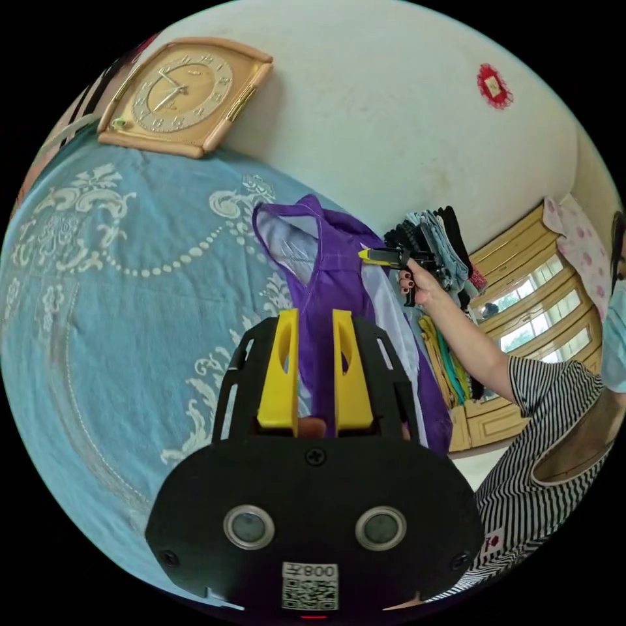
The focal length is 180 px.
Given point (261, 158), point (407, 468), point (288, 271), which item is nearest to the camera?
point (407, 468)

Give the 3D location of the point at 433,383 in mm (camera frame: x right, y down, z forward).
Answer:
(449, 244, 588)

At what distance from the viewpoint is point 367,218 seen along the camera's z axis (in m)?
0.950

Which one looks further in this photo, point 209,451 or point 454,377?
point 454,377

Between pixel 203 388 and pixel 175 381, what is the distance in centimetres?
3.5

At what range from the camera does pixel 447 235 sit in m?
0.769

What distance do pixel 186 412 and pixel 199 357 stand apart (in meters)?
0.069

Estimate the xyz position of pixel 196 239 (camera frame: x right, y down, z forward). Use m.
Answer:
(-0.206, -0.137, 0.258)

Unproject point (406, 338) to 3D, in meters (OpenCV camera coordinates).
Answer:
(0.281, 0.059, 0.523)

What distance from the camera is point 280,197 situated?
0.498 metres

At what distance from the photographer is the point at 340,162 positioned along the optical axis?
62.0 centimetres

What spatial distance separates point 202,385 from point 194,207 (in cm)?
33.7

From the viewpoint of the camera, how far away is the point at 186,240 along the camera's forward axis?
0.243 m

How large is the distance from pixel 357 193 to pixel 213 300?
0.894m

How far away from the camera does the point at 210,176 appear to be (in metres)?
0.340

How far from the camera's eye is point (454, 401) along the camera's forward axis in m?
0.626

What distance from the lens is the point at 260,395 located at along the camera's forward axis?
0.229 feet

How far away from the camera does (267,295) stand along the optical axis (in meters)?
0.310

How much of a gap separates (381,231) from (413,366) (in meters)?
0.909

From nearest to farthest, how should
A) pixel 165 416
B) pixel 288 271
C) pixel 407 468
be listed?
pixel 407 468
pixel 165 416
pixel 288 271

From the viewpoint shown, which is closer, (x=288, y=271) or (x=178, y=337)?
(x=178, y=337)

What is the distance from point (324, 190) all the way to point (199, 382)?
0.896 meters

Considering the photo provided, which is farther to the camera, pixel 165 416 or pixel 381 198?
pixel 381 198
